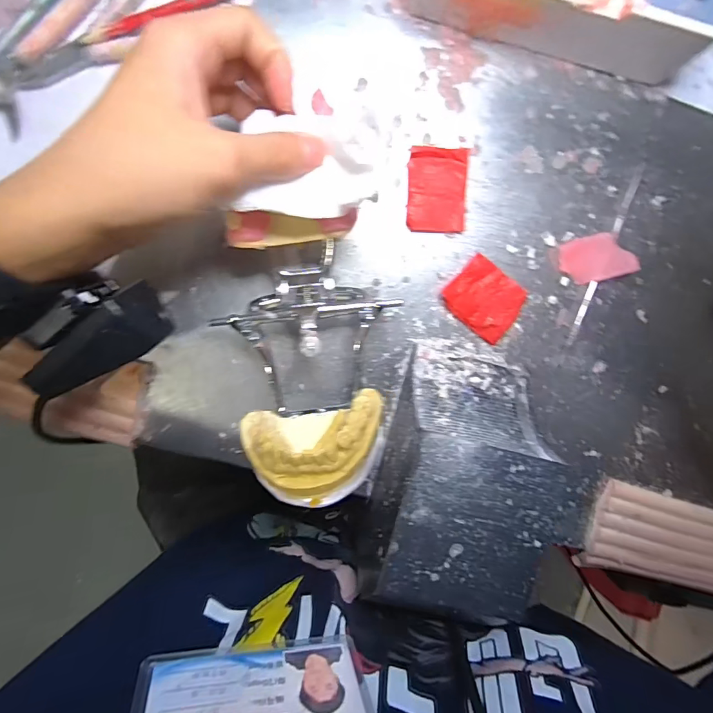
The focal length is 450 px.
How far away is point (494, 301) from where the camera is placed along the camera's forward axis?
298 millimetres

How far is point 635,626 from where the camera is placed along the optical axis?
1.05 m

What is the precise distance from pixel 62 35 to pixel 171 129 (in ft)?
0.54

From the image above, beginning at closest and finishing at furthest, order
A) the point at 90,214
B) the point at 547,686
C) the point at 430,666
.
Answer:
1. the point at 90,214
2. the point at 547,686
3. the point at 430,666

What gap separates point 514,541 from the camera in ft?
0.78

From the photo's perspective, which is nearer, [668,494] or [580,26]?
[580,26]

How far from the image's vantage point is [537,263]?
0.985 feet

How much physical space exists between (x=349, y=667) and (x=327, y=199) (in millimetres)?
237

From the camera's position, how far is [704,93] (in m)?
0.30

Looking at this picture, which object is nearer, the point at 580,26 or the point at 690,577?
the point at 580,26

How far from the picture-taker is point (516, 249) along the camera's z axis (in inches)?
11.80

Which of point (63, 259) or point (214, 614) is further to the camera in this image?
point (214, 614)

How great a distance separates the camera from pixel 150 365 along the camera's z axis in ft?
0.98

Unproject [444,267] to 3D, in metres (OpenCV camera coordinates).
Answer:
(0.060, -0.061, 0.298)

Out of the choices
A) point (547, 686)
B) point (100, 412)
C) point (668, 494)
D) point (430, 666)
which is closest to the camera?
point (547, 686)

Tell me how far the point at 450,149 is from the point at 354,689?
0.31 meters

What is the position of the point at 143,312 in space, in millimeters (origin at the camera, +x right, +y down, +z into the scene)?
(-99, -21, 214)

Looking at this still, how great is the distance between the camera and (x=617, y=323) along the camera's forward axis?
0.31 m

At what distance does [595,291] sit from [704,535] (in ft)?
0.68

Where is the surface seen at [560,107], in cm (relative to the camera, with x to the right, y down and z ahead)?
(13.9, -17.0, 29.0)

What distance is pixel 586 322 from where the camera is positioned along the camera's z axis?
12.17 inches

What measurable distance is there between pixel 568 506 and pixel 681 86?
31.1cm

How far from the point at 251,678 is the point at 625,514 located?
0.27m
